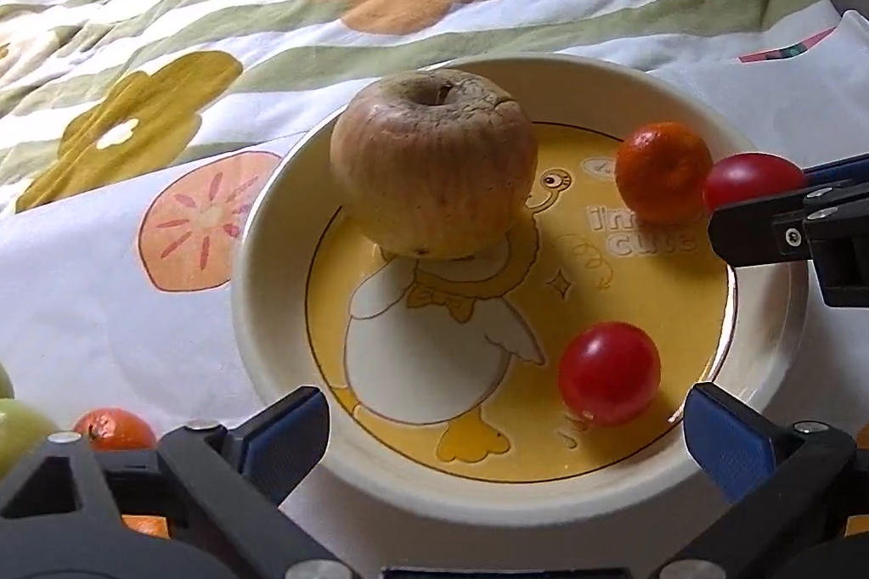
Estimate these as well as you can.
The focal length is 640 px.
Query: How far does the red tomato at x=609, y=373 sit from the wrinkled brown apple at x=436, y=162?
Result: ~83 mm
Query: how wide would u say the wrinkled brown apple is
Result: ~70 mm
Query: Tell me how far into the scene the red tomato sits, measured from the camera.
Result: ~184 mm
